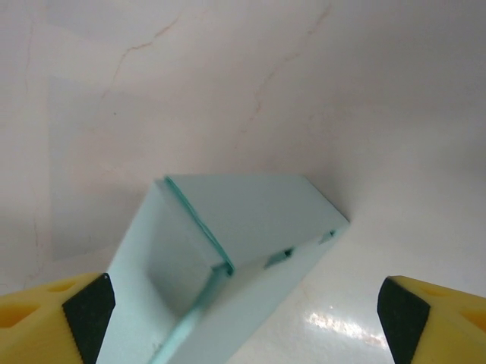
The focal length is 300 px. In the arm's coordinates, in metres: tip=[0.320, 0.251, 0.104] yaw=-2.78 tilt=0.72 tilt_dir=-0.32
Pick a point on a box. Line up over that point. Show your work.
Box: pixel (251, 220)
Spot straight below the gripper: (309, 251)
Gap right in the image ≈ -0.007 m
Gap up in the image ≈ 0.020 m
Image right, in the arm's axes = (cos(yaw), sin(yaw)) = (cos(-2.78), sin(-2.78)) = (-0.935, -0.354)
Image up, in the arm's axes = (-sin(yaw), cos(yaw)) = (0.354, -0.935)
Move = gap right × image right + gap up × image up = -0.007 × (-0.935, -0.354) + 0.020 × (0.354, -0.935) = (0.014, -0.016) m
Target = tip + move = (0.320, 0.251) + (0.014, -0.016) = (0.334, 0.235) m
Length of the move = √(0.014² + (-0.016)²) = 0.021 m
Lined up before moving (within 0.02 m)? 0.021 ≥ 0.02, so no
